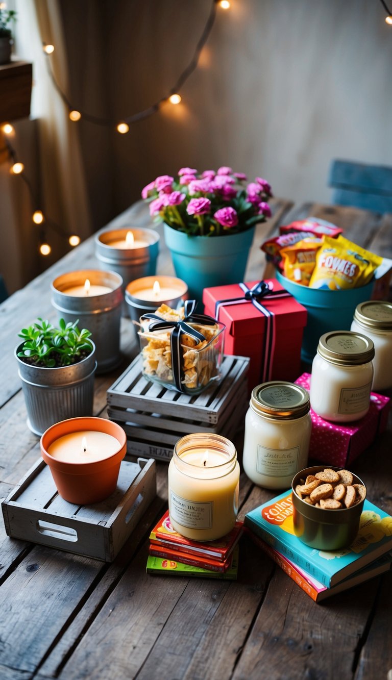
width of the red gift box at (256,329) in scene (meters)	0.1
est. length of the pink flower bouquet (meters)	0.2
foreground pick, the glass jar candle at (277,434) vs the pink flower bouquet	glass jar candle
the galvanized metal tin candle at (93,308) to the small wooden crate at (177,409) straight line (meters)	0.2
